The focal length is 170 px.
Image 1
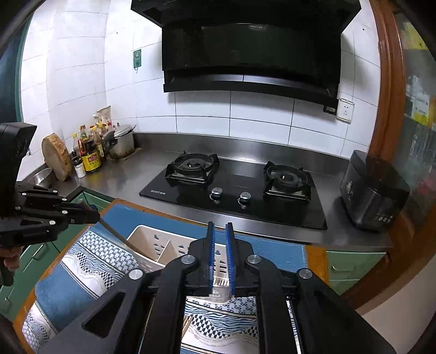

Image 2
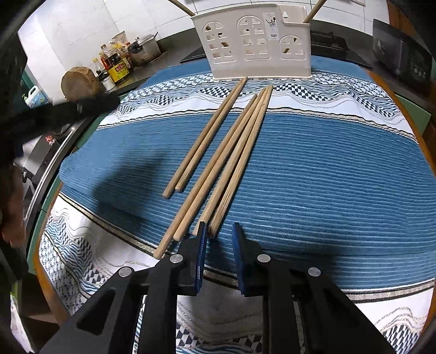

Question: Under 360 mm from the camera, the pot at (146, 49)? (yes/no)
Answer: No.

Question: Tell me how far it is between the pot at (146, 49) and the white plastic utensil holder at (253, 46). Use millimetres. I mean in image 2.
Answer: 939 mm.

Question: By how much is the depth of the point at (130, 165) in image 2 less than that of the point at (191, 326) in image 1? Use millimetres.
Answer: 34 mm.

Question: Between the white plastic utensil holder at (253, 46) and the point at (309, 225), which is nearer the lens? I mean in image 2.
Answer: The point at (309, 225).

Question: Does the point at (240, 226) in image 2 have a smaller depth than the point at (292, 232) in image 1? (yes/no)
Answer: Yes.

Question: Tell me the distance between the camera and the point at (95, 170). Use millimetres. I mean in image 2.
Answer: 233 mm.

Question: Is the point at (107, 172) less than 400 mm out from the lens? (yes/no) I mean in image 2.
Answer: Yes.

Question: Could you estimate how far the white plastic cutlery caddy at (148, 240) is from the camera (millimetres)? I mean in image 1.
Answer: 307 mm.

